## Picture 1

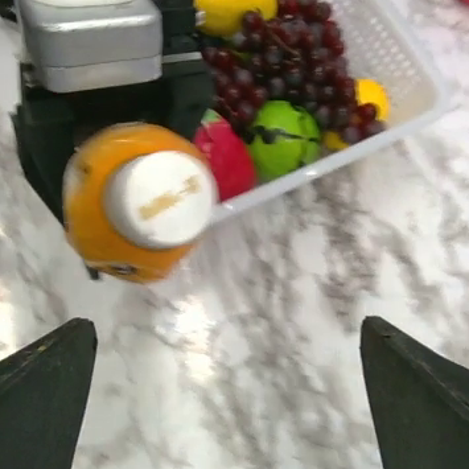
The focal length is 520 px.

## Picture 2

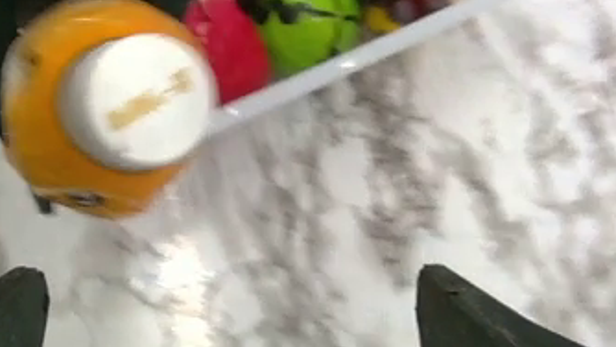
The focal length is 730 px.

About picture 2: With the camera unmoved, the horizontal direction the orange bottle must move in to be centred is right.
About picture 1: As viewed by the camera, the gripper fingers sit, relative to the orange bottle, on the right.
